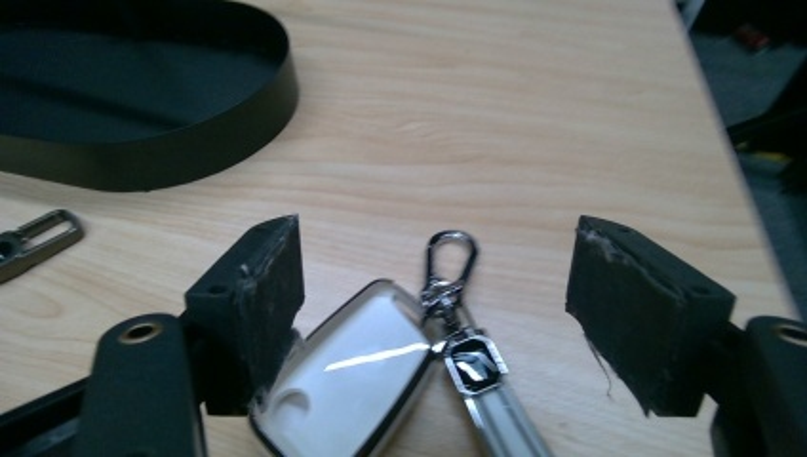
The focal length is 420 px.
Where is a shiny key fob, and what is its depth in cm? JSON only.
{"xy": [326, 414], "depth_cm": 12.7}
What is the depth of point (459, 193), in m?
0.20
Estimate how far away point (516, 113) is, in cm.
24.6
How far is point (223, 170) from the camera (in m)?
0.21
